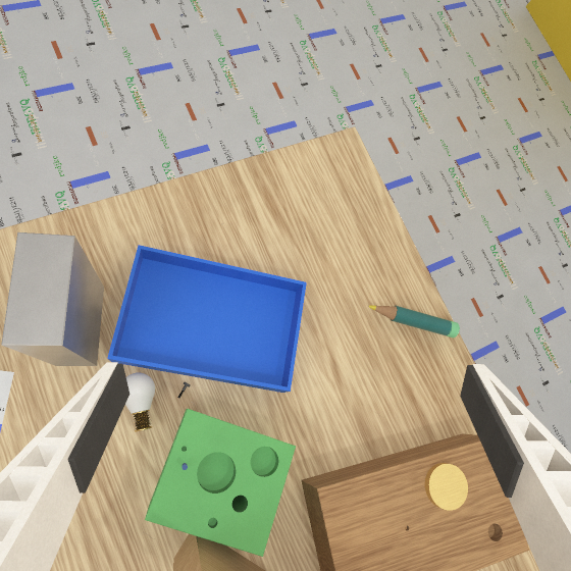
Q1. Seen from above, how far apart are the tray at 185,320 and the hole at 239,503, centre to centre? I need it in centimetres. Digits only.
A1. 17

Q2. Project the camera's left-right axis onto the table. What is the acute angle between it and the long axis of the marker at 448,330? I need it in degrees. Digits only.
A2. 12

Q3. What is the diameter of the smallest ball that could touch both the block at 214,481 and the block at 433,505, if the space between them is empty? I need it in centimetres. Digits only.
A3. 3

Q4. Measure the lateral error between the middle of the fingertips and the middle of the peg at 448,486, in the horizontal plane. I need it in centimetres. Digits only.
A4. 23

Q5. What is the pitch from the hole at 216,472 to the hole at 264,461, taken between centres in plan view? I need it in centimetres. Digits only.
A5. 4

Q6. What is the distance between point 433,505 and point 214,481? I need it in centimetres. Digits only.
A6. 21

